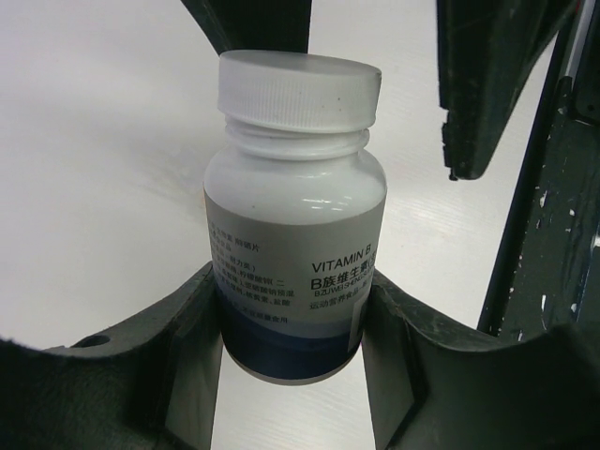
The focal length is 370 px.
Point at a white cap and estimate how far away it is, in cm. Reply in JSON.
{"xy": [286, 91], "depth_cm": 7.4}
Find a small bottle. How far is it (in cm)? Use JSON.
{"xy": [294, 187], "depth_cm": 8.4}
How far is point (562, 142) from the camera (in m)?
0.345
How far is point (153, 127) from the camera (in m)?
0.338
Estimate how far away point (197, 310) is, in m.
0.101
